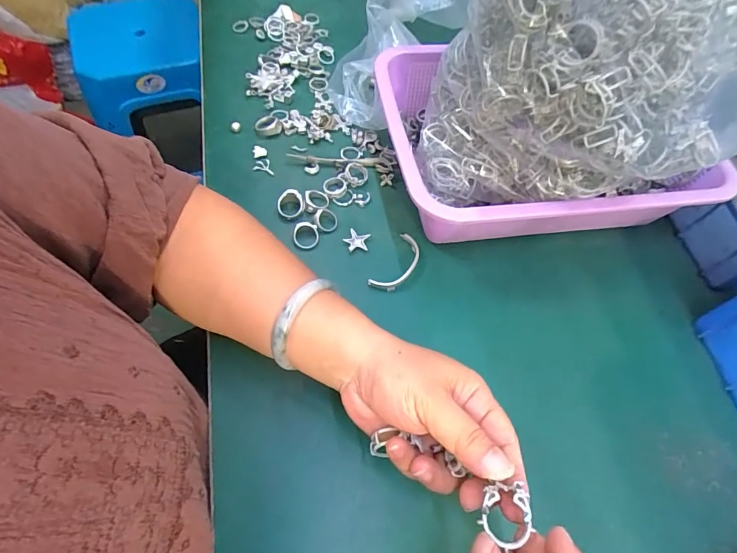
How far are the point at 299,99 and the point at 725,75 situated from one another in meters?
0.57

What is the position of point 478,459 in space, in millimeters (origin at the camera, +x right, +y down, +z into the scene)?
(58, 96, 216)

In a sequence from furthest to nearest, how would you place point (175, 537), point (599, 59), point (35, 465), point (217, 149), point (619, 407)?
1. point (217, 149)
2. point (619, 407)
3. point (599, 59)
4. point (175, 537)
5. point (35, 465)

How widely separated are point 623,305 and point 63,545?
430 mm

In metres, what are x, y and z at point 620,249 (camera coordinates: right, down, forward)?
(0.254, -0.027, 0.417)

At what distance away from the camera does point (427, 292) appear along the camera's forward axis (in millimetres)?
374

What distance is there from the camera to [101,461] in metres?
0.18

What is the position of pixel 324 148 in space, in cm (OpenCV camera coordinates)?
(-4.8, -13.7, 44.4)

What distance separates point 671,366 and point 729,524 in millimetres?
118

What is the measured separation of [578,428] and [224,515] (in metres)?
0.27

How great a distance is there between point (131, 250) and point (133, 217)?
0.066 ft

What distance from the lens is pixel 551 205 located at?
0.33 m

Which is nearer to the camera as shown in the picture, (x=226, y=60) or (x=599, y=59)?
(x=599, y=59)

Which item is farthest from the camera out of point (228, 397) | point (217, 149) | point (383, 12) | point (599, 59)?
point (383, 12)

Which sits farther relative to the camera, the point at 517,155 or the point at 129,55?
the point at 129,55

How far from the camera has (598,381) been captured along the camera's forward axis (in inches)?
13.65

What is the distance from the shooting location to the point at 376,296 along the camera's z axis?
14.33 inches

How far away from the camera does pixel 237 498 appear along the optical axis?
27.8 cm

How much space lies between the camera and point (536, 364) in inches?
13.81

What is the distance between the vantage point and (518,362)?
35.1 centimetres

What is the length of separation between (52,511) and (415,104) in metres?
0.43

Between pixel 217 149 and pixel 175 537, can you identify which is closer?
pixel 175 537

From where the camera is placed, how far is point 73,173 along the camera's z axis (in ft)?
0.75
